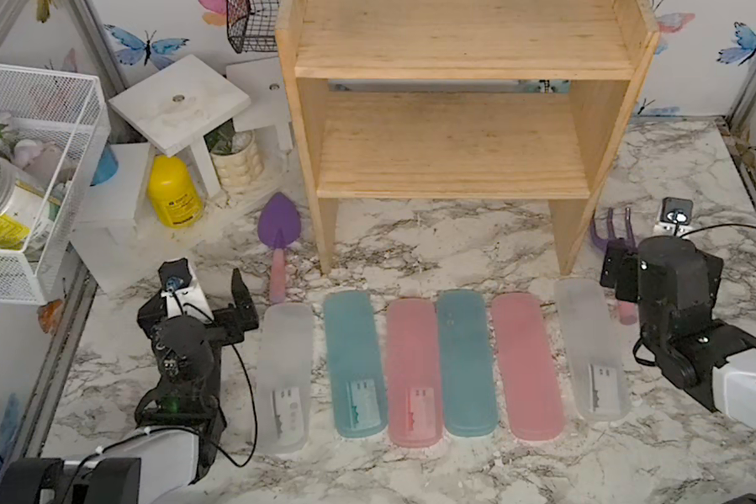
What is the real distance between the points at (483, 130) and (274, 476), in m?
0.552
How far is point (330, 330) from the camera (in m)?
0.964
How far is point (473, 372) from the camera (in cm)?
91.0
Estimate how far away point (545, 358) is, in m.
0.934
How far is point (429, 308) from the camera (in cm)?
97.2
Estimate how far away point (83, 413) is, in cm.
88.1
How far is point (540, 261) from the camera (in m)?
1.040
